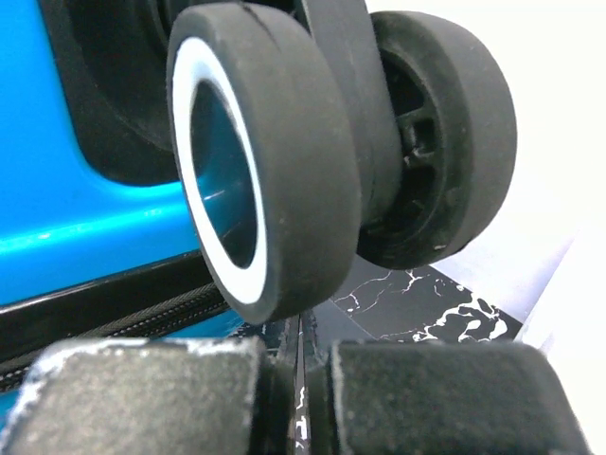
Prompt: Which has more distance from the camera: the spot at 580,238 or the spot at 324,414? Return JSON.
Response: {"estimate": "spot at 580,238"}

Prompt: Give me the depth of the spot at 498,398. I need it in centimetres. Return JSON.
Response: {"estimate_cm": 3.1}

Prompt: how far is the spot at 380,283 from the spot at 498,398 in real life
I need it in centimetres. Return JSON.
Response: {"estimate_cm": 28.9}

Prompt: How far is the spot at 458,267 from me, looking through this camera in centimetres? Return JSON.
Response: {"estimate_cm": 32.3}

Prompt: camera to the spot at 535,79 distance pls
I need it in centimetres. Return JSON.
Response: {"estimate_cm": 23.4}

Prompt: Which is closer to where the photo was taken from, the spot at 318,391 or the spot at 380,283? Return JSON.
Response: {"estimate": "spot at 318,391"}

